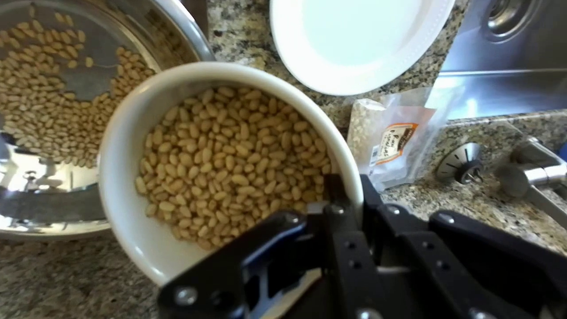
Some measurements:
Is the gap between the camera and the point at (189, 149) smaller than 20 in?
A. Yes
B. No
A. Yes
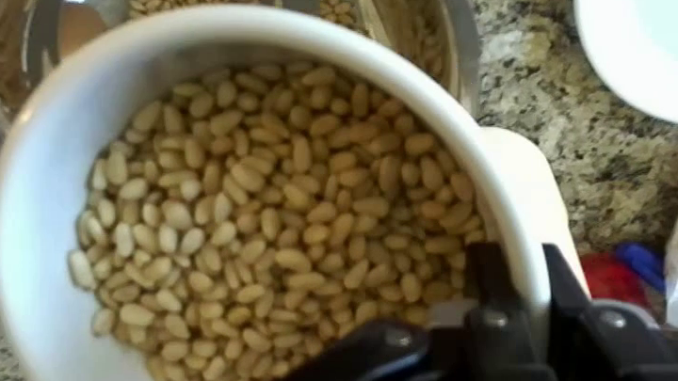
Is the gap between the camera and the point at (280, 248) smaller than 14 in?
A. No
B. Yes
B. Yes
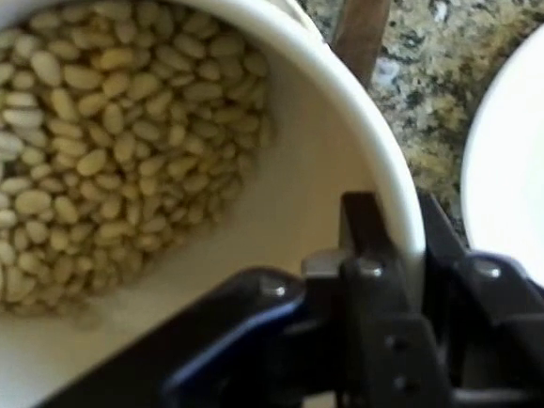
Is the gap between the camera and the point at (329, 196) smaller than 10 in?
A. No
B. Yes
B. Yes
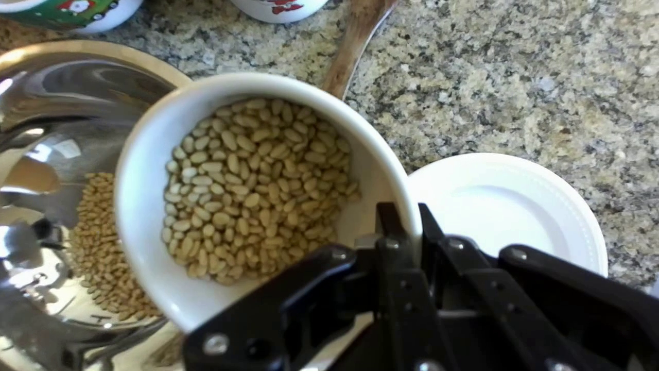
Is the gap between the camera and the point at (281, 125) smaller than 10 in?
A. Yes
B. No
A. Yes
